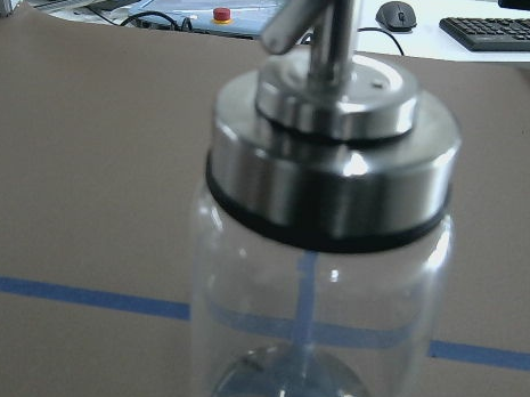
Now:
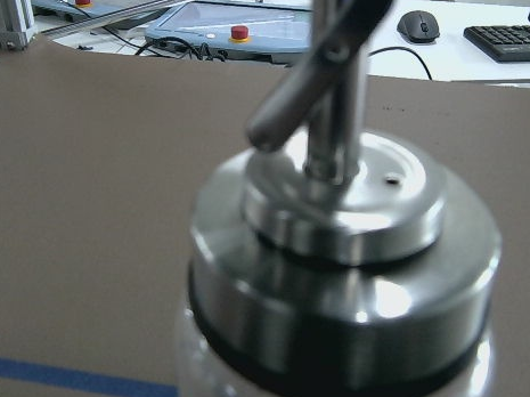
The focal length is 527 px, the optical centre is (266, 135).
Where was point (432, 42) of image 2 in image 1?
[409, 31]
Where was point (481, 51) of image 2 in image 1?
[455, 41]
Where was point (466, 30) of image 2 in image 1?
[442, 21]
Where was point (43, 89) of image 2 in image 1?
[28, 52]
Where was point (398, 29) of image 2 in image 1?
[376, 18]
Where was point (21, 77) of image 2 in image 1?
[5, 40]
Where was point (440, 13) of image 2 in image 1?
[418, 4]
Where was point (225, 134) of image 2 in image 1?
[204, 95]
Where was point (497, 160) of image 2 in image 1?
[461, 123]
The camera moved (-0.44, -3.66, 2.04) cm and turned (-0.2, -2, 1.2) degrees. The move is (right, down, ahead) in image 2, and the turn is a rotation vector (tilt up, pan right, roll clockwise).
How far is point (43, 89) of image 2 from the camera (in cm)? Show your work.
Match in image 1: (28, 52)
Lens distortion: small
Without the rotation = (28, 52) rotated by (0.2, 2, -1.2) degrees = (48, 56)
Disparity in y = 56 - 89 = -33 px
Pixels from centre = 56 - 135 = -79 px
Depth = (focal length * move down - pixels from centre * move ahead) / disparity = (527 * (-3.66) - (-79) * 2.04) / (-33) = (-1928.82 - (-161.16)) / (-33) = -1767.66 / (-33) = 53.6 cm
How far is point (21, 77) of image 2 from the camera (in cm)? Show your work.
Match in image 1: (5, 40)
Lens distortion: small
Without the rotation = (5, 40) rotated by (0.2, 2, -1.2) degrees = (25, 45)
Disparity in y = 45 - 77 = -32 px
Pixels from centre = 45 - 135 = -90 px
Depth = (focal length * move down - pixels from centre * move ahead) / disparity = (527 * (-3.66) - (-90) * 2.04) / (-32) = (-1928.82 - (-183.6)) / (-32) = -1745.22 / (-32) = 54.5 cm
